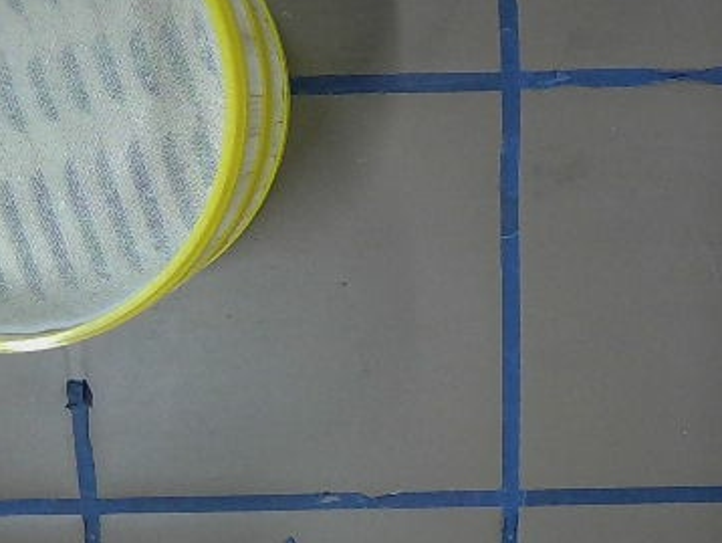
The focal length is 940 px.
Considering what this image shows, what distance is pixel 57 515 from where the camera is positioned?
22.38 inches

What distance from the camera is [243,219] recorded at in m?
0.48

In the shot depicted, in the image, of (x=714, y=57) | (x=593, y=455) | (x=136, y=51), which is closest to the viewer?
(x=136, y=51)

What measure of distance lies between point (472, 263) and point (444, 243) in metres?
0.02

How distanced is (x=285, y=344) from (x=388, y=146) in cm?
12.6

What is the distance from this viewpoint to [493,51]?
1.627 feet

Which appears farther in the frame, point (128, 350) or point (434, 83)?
point (128, 350)

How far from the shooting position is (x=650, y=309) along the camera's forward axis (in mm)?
514

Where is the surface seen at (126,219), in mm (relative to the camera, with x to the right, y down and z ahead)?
(-107, -24, 444)

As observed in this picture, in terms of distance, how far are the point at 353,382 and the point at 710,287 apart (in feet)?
0.68

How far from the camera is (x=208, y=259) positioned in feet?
1.52

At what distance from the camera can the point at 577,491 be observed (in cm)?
53.8

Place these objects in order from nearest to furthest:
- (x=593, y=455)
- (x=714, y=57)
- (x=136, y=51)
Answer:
1. (x=136, y=51)
2. (x=714, y=57)
3. (x=593, y=455)

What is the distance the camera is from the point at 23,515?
22.45 inches

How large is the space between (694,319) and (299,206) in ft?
0.75

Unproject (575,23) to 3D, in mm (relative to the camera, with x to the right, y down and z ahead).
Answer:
(113, -131, 488)

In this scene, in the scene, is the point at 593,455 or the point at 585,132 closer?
the point at 585,132

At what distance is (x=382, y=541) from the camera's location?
55.4cm

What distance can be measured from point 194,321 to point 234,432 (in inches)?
2.70

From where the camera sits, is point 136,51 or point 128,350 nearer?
point 136,51

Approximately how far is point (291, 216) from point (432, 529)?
0.20 m

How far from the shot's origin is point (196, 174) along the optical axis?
0.44 metres

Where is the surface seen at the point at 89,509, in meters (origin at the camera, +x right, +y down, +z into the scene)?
(-0.158, 0.139, 0.566)
